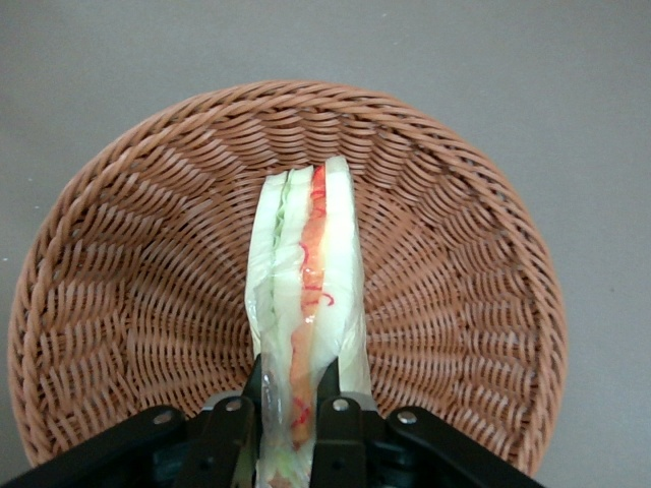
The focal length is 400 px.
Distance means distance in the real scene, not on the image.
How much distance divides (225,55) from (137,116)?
6.7cm

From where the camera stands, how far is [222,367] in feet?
0.818

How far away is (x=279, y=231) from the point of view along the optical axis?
0.570 ft

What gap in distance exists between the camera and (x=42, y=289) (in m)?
0.198

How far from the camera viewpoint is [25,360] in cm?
20.0

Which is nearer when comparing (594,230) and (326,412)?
(326,412)

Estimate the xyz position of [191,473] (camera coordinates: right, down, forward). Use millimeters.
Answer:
(-29, 48, 83)

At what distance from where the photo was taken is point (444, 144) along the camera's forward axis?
20.3cm

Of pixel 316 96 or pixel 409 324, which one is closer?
pixel 316 96

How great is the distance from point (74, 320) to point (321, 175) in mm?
160

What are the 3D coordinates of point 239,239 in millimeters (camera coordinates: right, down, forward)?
(-55, -6, 243)

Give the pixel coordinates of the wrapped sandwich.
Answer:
(306,264)

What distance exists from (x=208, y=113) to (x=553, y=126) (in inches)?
8.80

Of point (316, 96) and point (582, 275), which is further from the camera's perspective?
point (582, 275)

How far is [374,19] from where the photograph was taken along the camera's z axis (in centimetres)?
25.2

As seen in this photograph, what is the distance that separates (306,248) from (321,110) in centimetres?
8.0

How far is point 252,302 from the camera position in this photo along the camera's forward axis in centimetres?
16.1

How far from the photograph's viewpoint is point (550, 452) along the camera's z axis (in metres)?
0.281
